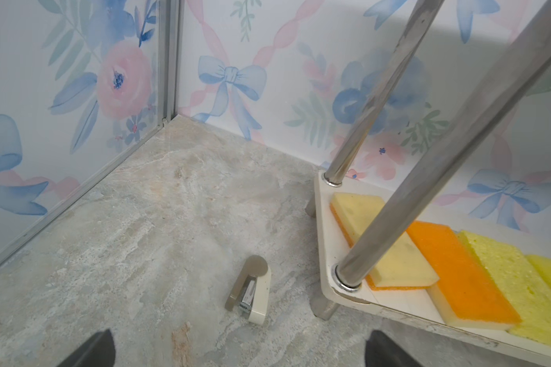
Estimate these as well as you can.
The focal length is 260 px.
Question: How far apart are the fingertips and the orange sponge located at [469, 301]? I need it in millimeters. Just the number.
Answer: 274

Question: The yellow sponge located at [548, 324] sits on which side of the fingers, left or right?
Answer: right

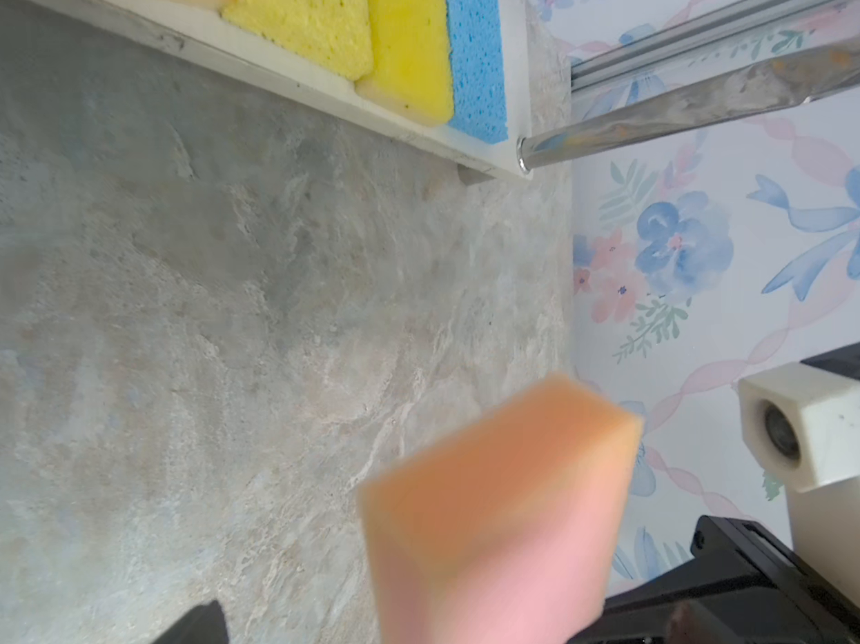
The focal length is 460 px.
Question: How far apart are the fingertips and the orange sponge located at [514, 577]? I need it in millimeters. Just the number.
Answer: 28

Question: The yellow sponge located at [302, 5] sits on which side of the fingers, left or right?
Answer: left

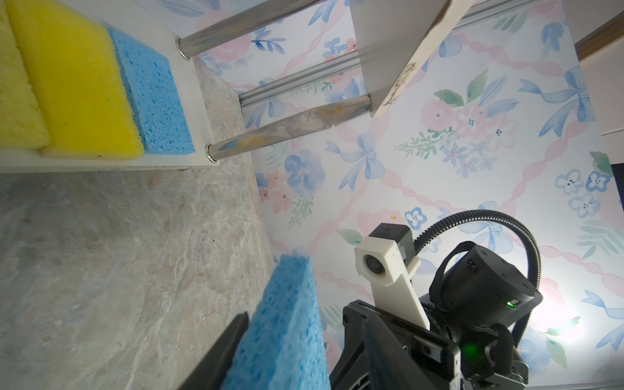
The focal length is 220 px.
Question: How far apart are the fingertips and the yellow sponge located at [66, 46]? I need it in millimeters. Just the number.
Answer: 264

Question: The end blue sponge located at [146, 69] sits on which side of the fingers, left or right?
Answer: left

